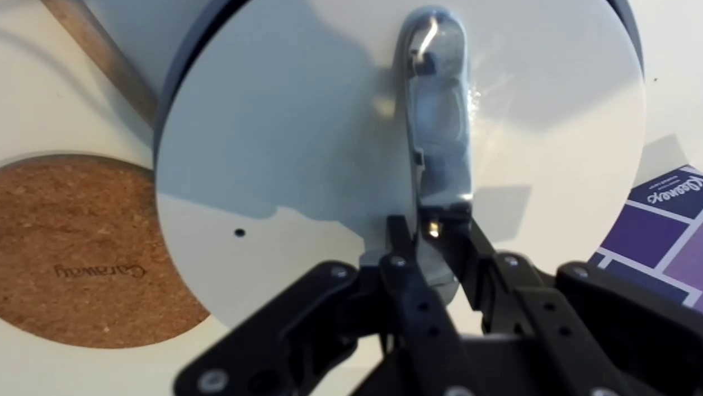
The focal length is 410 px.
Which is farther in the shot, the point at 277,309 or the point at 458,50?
the point at 458,50

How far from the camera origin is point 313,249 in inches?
6.94

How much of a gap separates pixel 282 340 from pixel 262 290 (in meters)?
0.096

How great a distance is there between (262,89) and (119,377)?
375 millimetres

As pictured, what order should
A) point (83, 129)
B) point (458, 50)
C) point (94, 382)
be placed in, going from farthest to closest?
point (94, 382), point (83, 129), point (458, 50)

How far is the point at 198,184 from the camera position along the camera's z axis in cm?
15.6

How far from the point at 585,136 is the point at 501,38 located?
0.185 feet

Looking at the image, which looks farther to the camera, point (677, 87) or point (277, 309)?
point (677, 87)

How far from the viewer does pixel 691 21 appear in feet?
0.953

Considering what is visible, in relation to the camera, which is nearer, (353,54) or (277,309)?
(277,309)

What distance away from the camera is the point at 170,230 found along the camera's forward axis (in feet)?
0.538

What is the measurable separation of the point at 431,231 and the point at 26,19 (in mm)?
240

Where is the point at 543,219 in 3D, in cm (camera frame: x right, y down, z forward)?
(8.6, 0.9, 18.2)

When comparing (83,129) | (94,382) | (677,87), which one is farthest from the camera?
(94,382)

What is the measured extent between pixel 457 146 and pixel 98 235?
0.265 m

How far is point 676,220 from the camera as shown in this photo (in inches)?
13.31

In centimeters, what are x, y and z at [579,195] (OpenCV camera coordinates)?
(9.9, -0.1, 17.8)

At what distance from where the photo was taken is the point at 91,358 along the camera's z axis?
14.54 inches

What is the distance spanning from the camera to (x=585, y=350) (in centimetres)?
8.1

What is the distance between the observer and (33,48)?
0.229 m

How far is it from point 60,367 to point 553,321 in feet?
1.414

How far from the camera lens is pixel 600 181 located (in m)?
0.176

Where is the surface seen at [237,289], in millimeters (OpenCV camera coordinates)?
(-50, 41, 182)
